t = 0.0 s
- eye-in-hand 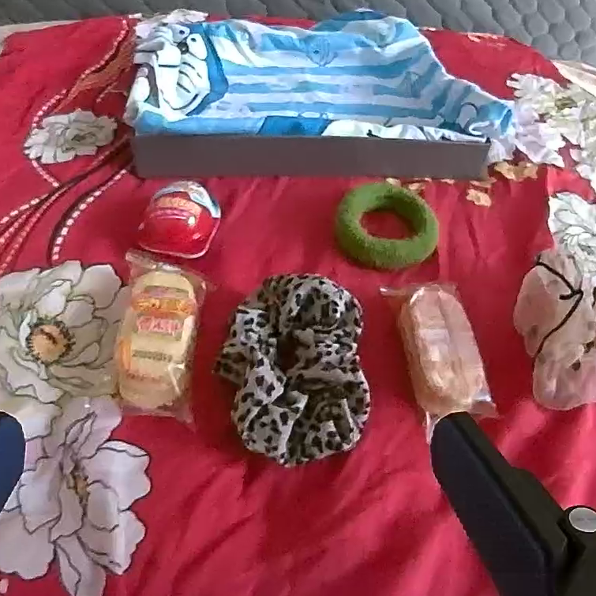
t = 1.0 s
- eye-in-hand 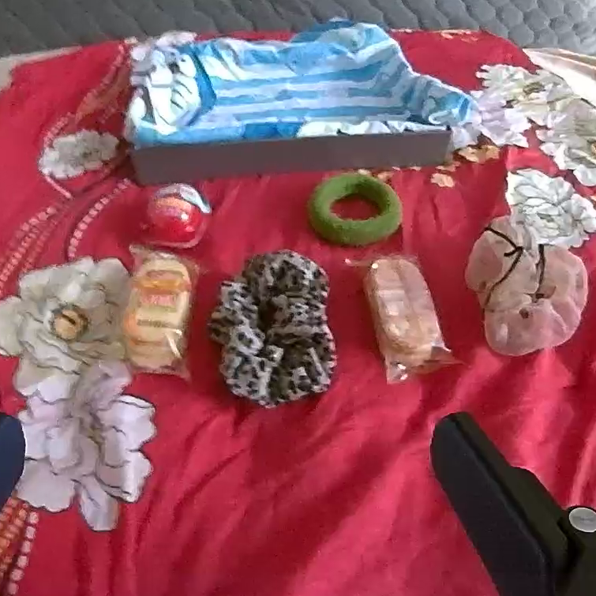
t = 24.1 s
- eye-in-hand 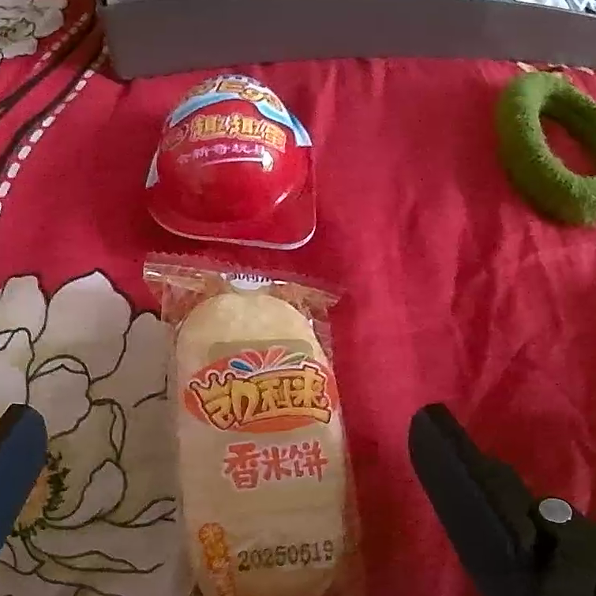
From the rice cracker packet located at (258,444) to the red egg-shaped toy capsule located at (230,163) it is 74 mm.
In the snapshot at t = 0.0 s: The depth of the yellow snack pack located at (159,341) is 247 mm.
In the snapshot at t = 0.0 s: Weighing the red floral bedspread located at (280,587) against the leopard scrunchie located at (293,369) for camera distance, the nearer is the red floral bedspread.
